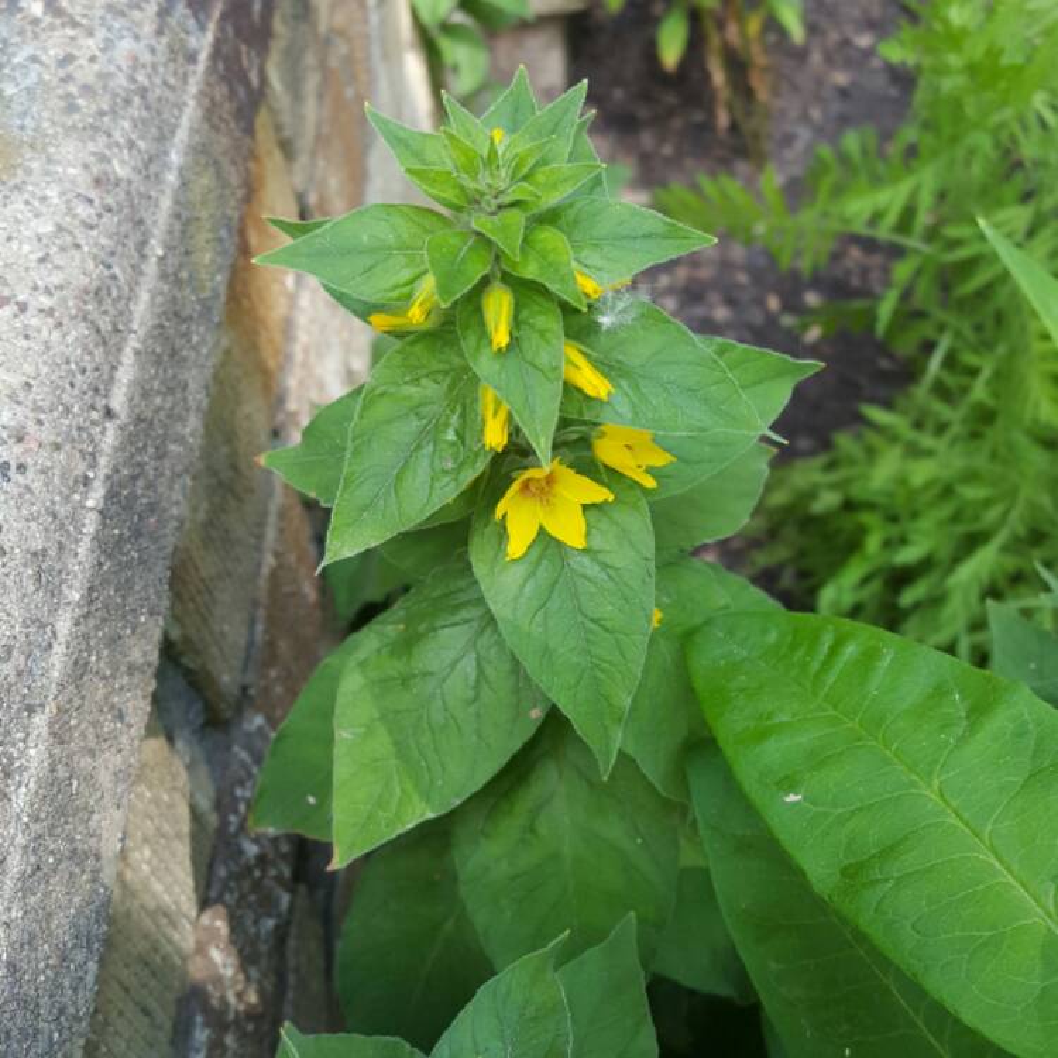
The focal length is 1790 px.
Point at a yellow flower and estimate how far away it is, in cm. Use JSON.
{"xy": [548, 507], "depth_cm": 41.1}
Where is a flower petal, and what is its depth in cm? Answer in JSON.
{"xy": [521, 525], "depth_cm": 41.0}
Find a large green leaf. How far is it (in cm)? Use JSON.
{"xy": [426, 714], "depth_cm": 43.6}
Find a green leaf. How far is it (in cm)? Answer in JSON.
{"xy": [577, 608], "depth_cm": 40.2}
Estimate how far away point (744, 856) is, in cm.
43.8
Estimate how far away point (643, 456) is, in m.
0.421
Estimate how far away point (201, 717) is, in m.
0.487
